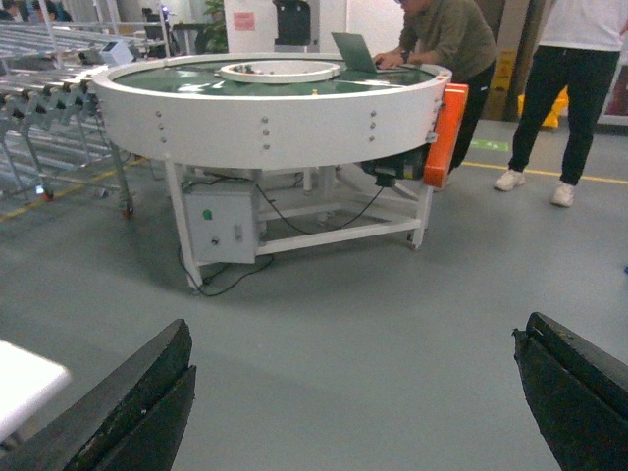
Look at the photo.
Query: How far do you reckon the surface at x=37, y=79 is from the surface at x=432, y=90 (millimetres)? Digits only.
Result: 1760
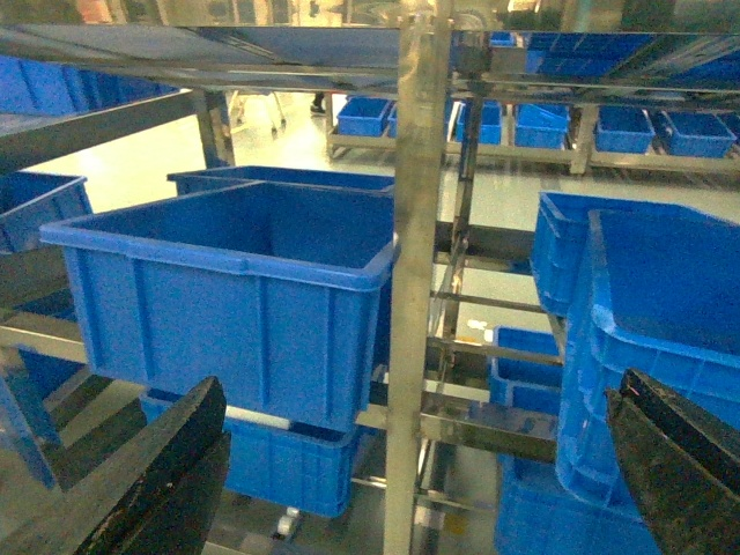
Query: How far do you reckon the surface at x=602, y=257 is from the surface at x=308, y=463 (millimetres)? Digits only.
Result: 588
